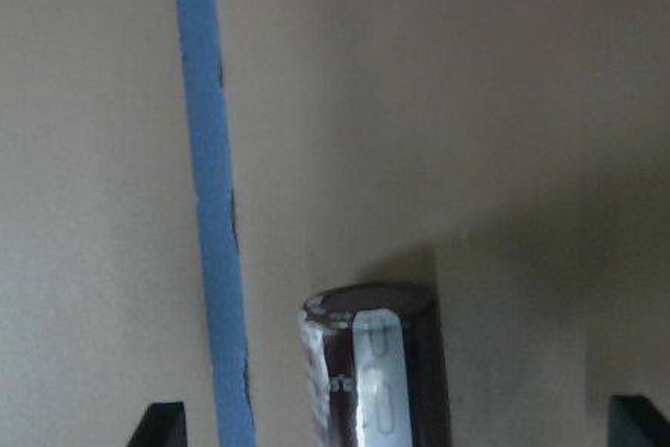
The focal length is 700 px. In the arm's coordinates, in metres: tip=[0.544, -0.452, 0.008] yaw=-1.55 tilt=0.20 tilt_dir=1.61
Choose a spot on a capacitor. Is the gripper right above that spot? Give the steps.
Capacitor: pixel (371, 336)
Going straight down, the gripper lands at: (391, 417)
Offset right in the picture ≈ -0.002 m
Offset up in the picture ≈ 0.025 m
Picture right, in the arm's axes = (cos(yaw), sin(yaw)) = (cos(-1.55), sin(-1.55)) = (0.021, -1.000)
Picture up, in the arm's axes = (-sin(yaw), cos(yaw)) = (1.000, 0.021)
Move = offset right × picture right + offset up × picture up = -0.002 × (0.021, -1.000) + 0.025 × (1.000, 0.021) = (0.025, 0.003) m
Target = tip + move = (0.544, -0.452) + (0.025, 0.003) = (0.569, -0.449) m
Length of the move = √(0.025² + 0.003²) = 0.025 m
Lined up (within 0.02 m)? 0.025 ≥ 0.02, so no
